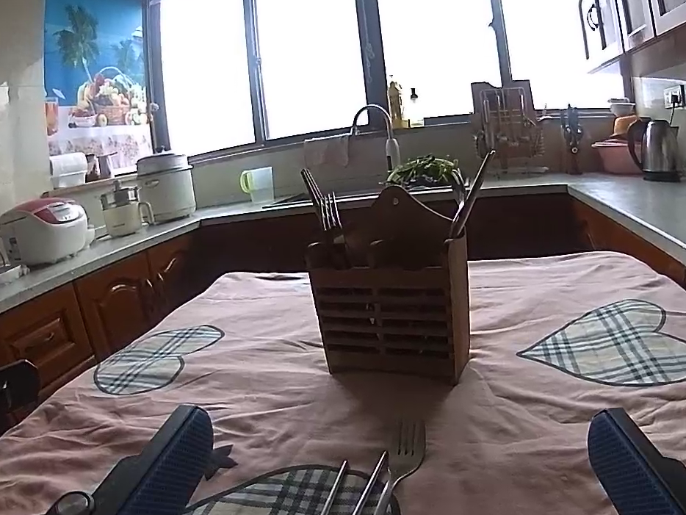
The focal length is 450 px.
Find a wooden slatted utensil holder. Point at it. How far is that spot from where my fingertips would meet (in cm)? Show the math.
Where the fingertips would meet: at (401, 402), depth ≈ 12.9 cm
Wooden slatted utensil holder: at (389, 318), depth ≈ 43.4 cm
Forward = object depth - fingertip depth = 43.4 - 12.9 = 30.5 cm
Right of the fingertips ≈ -0.8 cm
Down from the fingertips ≈ 0.3 cm
Distance = sqrt(forward^2 + right^2 + down^2) = sqrt(30.5^2 + (-0.8)^2 + 0.3^2) = 30.5 cm
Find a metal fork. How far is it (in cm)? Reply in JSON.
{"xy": [406, 458], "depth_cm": 32.2}
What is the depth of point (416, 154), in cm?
205.0
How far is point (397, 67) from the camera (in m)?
2.165
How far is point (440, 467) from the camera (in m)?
0.308
